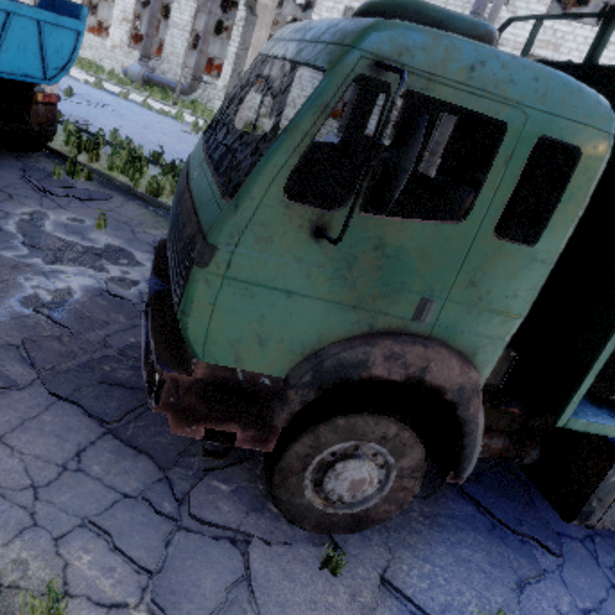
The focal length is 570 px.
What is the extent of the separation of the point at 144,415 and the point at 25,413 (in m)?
1.07

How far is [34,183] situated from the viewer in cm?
1051

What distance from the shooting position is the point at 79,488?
13.9 ft

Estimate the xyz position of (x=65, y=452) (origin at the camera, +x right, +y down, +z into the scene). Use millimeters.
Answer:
(-2024, 1213, 4523)

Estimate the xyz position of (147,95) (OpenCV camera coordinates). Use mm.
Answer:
(-8436, -10981, 29554)

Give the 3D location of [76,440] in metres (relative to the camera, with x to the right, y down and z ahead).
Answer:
(-2.01, 1.15, 4.71)

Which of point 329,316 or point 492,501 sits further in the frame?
point 492,501

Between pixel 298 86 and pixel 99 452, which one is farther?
pixel 298 86

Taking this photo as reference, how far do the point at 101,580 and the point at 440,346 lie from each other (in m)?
2.76

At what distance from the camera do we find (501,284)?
157 inches

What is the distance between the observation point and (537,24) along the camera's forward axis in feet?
18.9

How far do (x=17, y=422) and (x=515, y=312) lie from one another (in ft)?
13.3

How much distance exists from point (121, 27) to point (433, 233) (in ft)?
124

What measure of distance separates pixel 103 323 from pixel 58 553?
11.3 ft

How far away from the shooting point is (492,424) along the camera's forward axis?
5.13m

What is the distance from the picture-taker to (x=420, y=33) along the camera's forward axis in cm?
328

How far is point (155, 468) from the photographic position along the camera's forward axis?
4.75 metres

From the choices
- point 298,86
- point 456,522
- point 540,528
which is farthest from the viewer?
point 298,86

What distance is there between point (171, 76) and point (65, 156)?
2394 centimetres

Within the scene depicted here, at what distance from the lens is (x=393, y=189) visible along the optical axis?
122 inches

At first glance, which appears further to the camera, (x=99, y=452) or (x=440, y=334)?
(x=99, y=452)

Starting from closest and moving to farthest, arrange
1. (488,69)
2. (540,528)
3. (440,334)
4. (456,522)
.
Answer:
(488,69), (440,334), (456,522), (540,528)

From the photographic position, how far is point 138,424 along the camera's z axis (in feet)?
16.9
